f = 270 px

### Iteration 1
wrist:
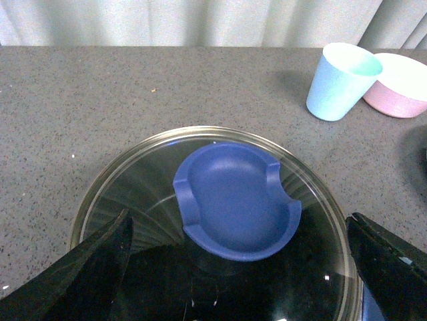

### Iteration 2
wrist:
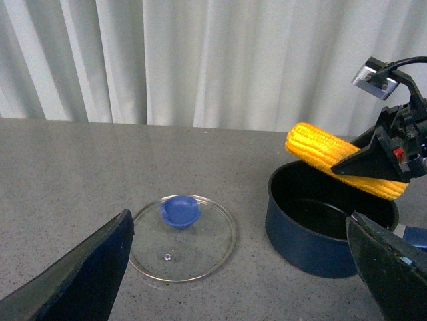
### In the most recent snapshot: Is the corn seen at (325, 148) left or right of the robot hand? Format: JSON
{"estimate": "right"}

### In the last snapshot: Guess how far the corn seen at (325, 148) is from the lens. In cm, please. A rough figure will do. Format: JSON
{"estimate_cm": 32}

